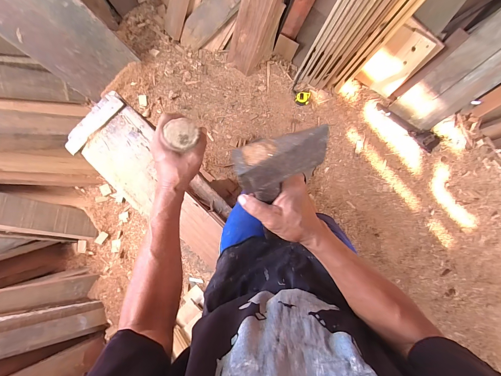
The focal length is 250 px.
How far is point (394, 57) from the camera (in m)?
1.106
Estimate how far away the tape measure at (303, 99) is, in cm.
122.9
